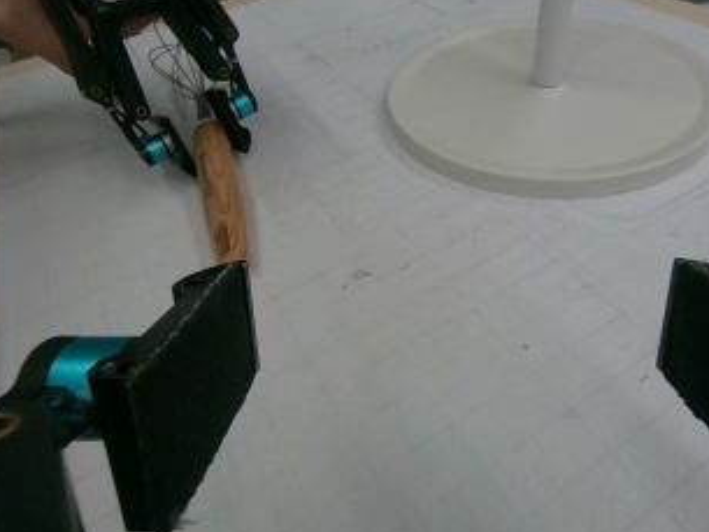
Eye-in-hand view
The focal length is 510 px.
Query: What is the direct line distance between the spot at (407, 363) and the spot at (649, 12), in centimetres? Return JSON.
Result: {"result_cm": 37.8}
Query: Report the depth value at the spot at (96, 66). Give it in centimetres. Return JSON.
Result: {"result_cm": 27.4}
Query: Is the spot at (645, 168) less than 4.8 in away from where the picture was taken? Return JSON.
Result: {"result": false}
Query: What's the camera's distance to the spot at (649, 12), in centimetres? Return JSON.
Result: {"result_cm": 38.8}
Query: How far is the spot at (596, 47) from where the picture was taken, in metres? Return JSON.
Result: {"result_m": 0.339}
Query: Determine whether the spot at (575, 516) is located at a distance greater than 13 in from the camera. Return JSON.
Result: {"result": false}
